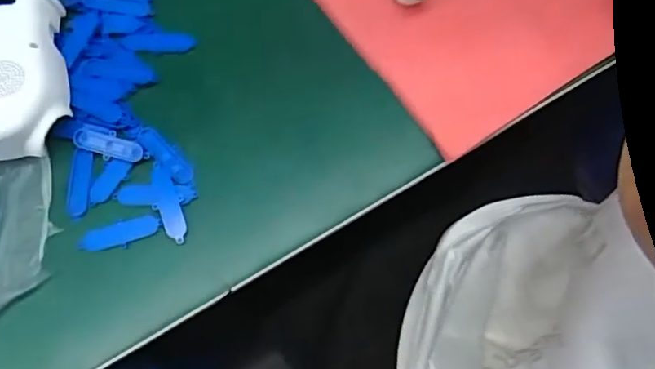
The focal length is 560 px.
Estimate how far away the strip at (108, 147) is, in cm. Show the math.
Endpoints: (75, 133), (144, 158)
Physical span ≈ 5.5 cm
Apparent span = √((144 − 75)² + (158 − 133)²) = 73 px
Depth = focal length × physical span ÷ apparent span = 560 × 5.5 ÷ 73 = 42.2 cm
